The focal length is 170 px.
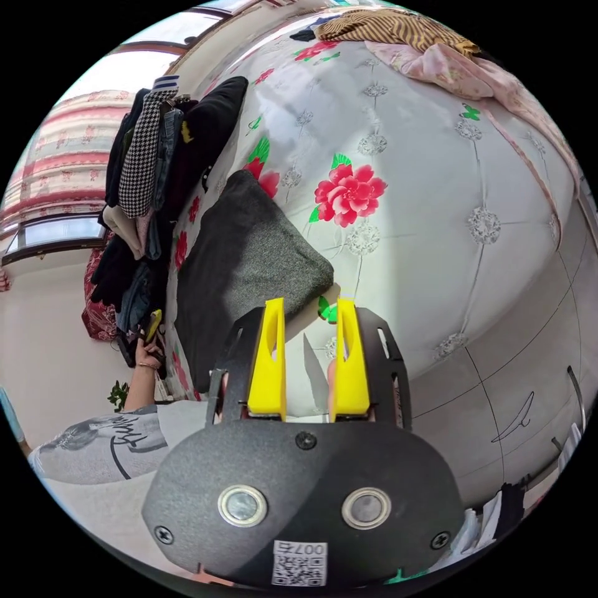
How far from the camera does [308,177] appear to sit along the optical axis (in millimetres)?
200

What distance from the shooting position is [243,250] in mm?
264

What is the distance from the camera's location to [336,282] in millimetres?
193

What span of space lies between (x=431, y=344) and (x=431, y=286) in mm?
58

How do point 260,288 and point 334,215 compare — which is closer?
point 334,215

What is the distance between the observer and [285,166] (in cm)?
21.8

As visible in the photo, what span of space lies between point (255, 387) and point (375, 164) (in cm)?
23.1

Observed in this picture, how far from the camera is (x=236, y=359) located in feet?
0.252

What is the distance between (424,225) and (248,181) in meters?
0.269

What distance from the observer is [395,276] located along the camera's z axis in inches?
6.05

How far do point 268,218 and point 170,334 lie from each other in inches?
31.74

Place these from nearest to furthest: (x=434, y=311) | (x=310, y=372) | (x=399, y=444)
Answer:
(x=399, y=444) < (x=434, y=311) < (x=310, y=372)

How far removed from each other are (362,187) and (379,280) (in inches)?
4.19

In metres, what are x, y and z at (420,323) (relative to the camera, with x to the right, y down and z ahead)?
(0.117, 0.019, 0.143)

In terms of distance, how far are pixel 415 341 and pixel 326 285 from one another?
0.111 metres

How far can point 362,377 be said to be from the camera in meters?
0.068

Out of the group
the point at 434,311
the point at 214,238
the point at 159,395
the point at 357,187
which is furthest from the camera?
the point at 159,395

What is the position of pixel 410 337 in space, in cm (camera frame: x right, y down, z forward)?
(11.1, 3.4, 15.0)

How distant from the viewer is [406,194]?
136 mm

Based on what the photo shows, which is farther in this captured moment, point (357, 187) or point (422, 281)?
point (357, 187)

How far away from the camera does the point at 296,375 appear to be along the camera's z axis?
0.238 m

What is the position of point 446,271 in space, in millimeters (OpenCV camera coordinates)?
(135, -29, 124)

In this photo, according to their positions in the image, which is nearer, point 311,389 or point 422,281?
point 422,281
